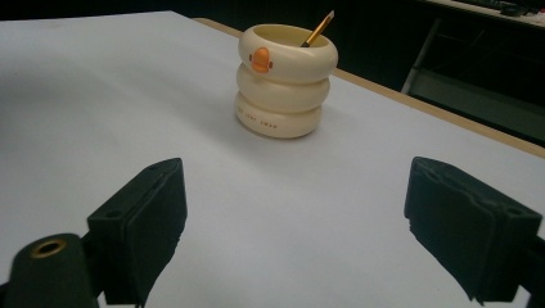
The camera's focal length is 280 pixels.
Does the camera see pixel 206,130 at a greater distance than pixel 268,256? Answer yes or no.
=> yes
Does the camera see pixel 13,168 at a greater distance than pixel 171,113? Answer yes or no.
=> no
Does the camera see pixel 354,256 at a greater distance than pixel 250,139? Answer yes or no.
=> no
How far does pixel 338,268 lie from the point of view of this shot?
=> 19.5 cm
